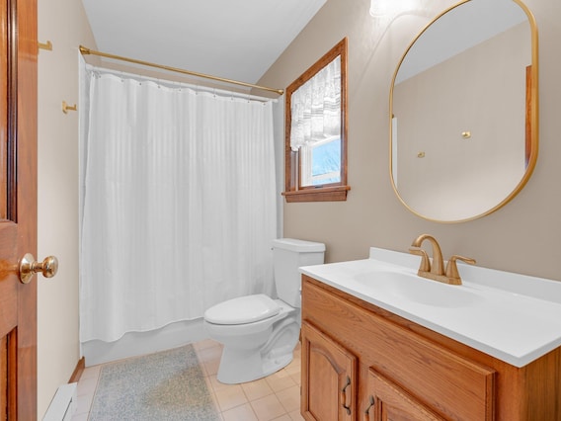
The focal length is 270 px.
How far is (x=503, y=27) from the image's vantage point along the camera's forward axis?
948mm

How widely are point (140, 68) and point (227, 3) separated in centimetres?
123

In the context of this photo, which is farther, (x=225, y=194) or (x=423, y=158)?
(x=225, y=194)

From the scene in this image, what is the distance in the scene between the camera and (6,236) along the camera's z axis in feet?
1.56

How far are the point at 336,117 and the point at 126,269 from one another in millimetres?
1729

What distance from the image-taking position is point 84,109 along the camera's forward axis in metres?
1.66

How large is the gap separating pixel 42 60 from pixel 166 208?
1043 mm

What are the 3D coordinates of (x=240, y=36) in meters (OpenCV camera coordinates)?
(-0.32, -1.35, 2.04)

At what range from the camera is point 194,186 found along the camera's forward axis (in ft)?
6.49

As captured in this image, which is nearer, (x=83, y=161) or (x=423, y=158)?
(x=423, y=158)

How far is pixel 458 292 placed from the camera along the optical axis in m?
0.96

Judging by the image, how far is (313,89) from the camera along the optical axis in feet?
6.14

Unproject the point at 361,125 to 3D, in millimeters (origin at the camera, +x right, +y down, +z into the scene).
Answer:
(446, -473, 1492)

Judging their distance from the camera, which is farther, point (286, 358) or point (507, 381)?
point (286, 358)

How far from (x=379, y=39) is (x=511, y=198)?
99cm

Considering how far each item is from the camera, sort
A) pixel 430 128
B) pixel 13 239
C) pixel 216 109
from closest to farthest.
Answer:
1. pixel 13 239
2. pixel 430 128
3. pixel 216 109

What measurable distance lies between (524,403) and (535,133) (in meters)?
0.76

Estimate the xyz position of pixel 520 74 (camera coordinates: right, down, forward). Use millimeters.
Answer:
(779, -442, 905)

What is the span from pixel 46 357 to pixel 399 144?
1.90 metres

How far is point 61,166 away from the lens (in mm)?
1336

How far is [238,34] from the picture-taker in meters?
2.02

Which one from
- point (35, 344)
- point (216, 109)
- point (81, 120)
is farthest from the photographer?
point (216, 109)

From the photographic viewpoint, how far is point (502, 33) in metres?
0.95
